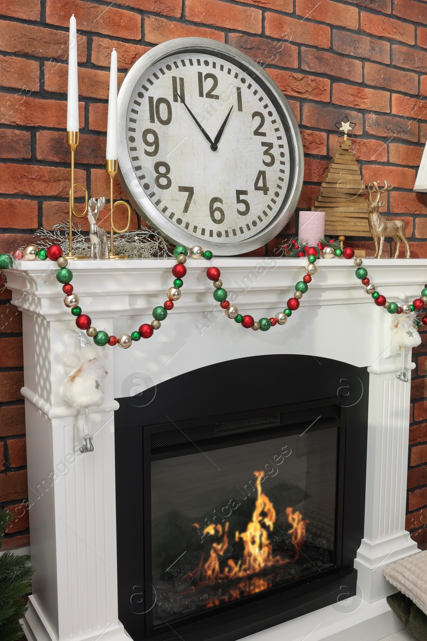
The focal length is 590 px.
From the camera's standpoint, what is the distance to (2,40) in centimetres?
134

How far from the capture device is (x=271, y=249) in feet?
5.79

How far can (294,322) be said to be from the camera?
5.29ft

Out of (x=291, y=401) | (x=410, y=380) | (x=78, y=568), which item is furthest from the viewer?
(x=410, y=380)

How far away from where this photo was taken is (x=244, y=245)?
1.57 meters

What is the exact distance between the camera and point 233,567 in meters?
1.70

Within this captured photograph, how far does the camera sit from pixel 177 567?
161cm

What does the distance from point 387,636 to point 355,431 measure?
0.61m

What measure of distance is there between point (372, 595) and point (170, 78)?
1624 millimetres

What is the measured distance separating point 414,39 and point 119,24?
1.15m

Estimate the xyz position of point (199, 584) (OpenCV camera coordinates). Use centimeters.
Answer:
(-4, 71, 165)

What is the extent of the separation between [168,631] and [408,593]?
70 centimetres

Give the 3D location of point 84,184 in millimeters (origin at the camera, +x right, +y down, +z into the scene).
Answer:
(-319, -339, 1463)

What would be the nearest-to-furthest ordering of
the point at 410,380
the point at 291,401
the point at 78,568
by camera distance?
the point at 78,568 → the point at 291,401 → the point at 410,380

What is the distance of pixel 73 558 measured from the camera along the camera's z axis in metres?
1.35

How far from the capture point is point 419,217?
7.06 feet

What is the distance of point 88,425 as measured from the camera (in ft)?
4.35

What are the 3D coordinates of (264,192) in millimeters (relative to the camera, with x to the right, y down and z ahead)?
(144, -361, 1632)

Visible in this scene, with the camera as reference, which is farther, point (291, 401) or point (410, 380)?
point (410, 380)

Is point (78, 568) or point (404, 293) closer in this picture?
point (78, 568)

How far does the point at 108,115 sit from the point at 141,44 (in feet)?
1.12

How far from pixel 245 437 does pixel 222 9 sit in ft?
3.94
